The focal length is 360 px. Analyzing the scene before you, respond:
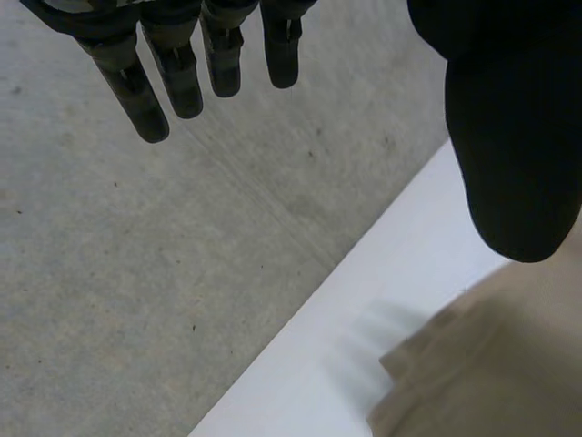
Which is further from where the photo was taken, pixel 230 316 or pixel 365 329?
pixel 230 316

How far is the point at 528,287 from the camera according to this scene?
0.230 m

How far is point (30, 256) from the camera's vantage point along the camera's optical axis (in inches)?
18.31

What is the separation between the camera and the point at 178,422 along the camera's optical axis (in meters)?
0.504

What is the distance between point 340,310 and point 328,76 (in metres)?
0.369

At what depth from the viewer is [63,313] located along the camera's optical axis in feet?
1.551

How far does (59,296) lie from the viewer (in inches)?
18.59

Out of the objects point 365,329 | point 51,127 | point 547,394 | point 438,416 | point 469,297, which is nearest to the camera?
point 547,394

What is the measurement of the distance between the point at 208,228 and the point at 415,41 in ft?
1.550

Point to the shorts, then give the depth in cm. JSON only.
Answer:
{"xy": [490, 363], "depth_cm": 21.2}

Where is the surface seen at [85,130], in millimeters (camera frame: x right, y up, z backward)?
(-283, 124, -485)

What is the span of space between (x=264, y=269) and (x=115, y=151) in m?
0.268

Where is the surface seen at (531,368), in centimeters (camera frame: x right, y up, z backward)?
(12.9, -7.9, -19.1)

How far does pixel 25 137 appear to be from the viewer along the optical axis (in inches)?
18.39

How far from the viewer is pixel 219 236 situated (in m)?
0.525

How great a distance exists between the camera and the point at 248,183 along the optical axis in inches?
21.13

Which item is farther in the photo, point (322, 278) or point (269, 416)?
point (322, 278)

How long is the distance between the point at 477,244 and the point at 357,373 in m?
0.155
